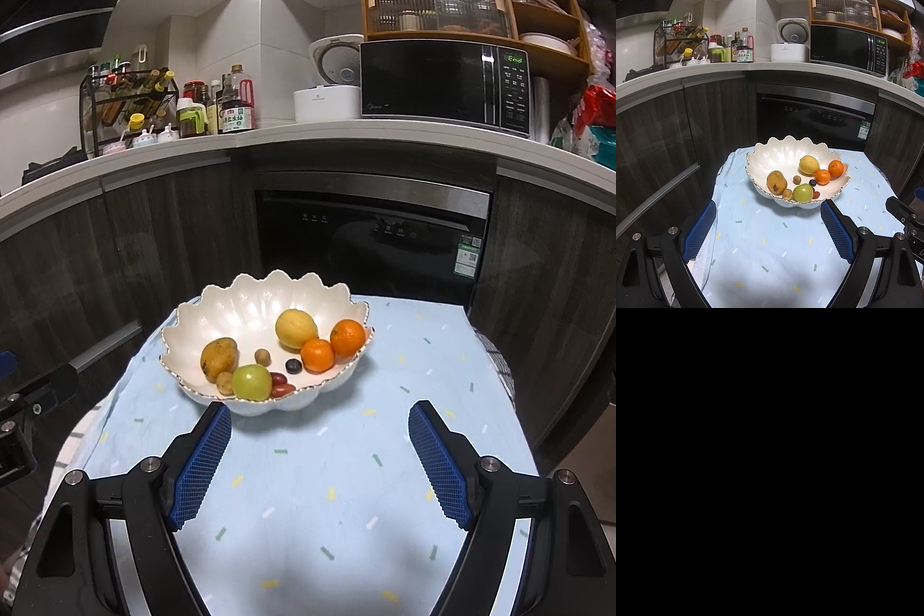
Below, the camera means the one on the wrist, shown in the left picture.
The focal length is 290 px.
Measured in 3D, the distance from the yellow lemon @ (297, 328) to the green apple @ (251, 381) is 10.3 centimetres.
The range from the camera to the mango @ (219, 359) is 34.9 centimetres.
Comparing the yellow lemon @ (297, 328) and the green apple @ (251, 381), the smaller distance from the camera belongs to the green apple.
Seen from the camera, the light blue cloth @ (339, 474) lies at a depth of 25.1 centimetres.
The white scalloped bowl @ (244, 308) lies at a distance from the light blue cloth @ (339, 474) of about 30.2 centimetres.
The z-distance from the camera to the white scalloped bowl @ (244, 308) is 46.9 centimetres.
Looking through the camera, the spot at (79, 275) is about 46.0 centimetres away.
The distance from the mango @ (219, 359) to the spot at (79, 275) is 39.9 centimetres.
